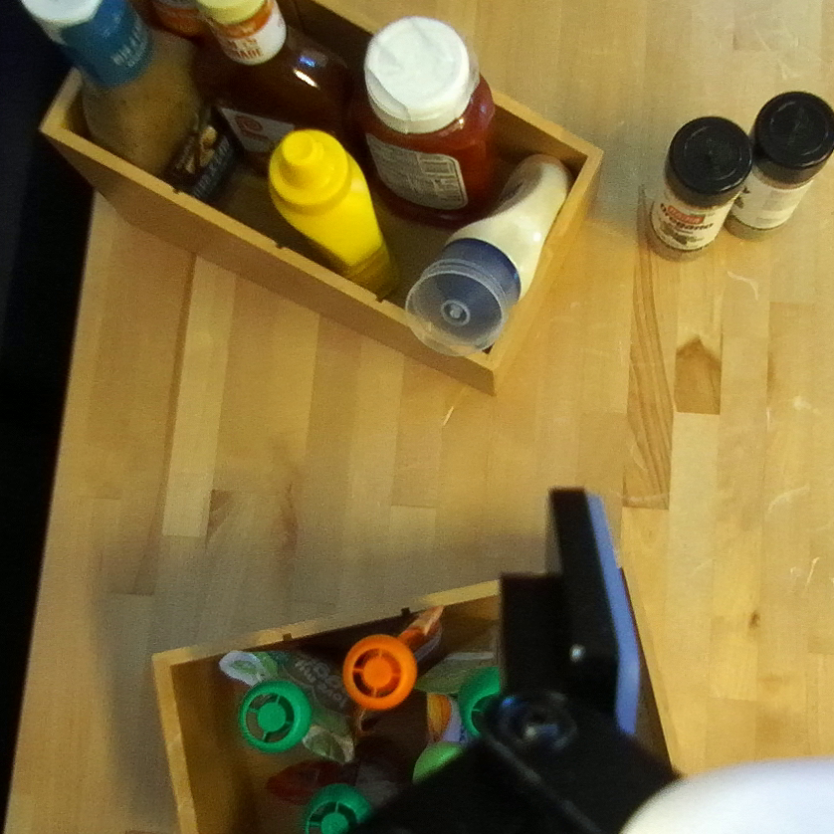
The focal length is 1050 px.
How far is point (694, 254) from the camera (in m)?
0.655
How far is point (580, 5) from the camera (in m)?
0.688
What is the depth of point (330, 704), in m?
0.486
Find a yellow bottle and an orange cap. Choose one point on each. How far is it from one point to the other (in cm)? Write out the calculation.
Yellow bottle: pixel (321, 196), depth ≈ 52.3 cm
Orange cap: pixel (381, 667), depth ≈ 45.8 cm
Gap in the image plane ≈ 22.4 cm
Depth gap = 52.3 - 45.8 = 6.5 cm
Total distance = √(gap in the image plane² + depth gap²) = √(22.4² + 6.5²) = 23.3 cm
